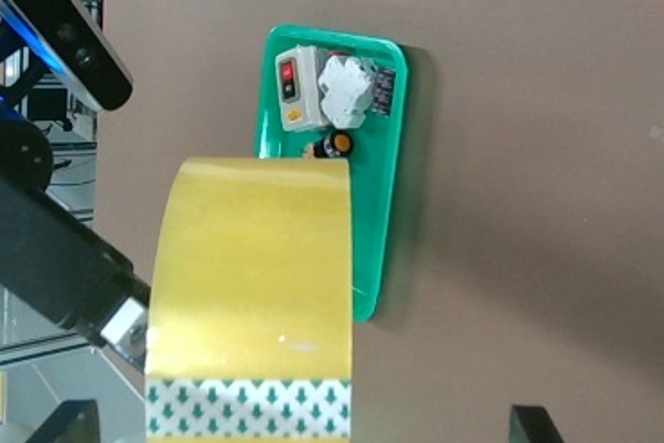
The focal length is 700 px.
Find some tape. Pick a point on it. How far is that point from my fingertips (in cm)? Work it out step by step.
Where the fingertips would meet: at (311, 420), depth ≈ 16.4 cm
Tape: at (251, 312), depth ≈ 17.3 cm
Ahead = object depth - fingertip depth = 17.3 - 16.4 = 0.9 cm
Right of the fingertips ≈ -1.6 cm
Down from the fingertips ≈ -2.4 cm
Straight-line distance = √(ahead² + right² + down²) = √(0.9² + (-1.6)² + (-2.4)²) = 3.0 cm
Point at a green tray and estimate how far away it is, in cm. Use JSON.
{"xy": [375, 159], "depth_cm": 82.3}
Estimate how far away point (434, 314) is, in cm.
78.0
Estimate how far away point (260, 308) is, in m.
0.173
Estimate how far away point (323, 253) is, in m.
0.184
